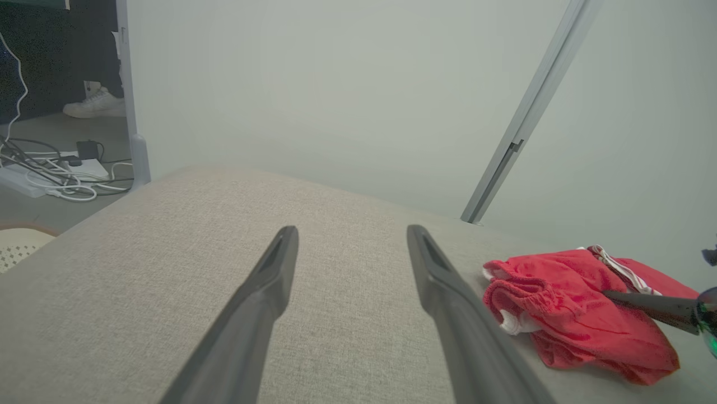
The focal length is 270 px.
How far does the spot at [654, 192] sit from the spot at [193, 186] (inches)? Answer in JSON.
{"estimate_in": 45.3}
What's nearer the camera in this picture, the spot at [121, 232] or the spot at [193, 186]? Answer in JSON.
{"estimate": "spot at [121, 232]"}
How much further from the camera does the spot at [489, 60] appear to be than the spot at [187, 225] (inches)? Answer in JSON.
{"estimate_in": 12.4}
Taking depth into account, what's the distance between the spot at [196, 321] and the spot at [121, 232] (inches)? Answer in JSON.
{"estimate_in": 6.0}
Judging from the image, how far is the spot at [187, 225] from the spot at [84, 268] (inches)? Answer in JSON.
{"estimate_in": 3.9}
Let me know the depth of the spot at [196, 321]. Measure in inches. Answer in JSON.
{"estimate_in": 8.4}
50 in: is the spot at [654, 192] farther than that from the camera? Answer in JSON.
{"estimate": false}
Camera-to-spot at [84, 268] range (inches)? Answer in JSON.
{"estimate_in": 9.1}
